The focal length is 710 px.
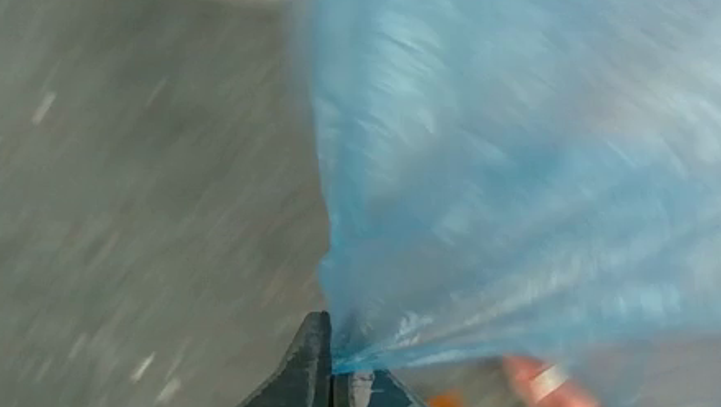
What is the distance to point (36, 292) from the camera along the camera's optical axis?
431mm

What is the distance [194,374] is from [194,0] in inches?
12.63

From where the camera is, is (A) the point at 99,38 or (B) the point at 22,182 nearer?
(B) the point at 22,182

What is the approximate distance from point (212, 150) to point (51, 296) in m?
0.176

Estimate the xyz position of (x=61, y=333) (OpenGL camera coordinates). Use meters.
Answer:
(-0.185, -0.081, -0.431)

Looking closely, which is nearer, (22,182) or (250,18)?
(22,182)

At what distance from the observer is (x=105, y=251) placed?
46.9 centimetres

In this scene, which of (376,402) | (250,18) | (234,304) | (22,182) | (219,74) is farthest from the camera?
(250,18)

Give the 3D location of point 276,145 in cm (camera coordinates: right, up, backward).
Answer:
(-7.1, 4.9, -60.3)

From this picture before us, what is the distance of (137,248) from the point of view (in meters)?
0.485

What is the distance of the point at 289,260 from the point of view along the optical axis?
564 millimetres

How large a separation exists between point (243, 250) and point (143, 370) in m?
0.125

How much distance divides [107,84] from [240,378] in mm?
236

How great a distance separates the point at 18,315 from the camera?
419 millimetres

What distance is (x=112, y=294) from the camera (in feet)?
1.512

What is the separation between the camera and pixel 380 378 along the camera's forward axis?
0.105 meters

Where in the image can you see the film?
(654,105)

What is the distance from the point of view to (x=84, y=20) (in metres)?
0.531
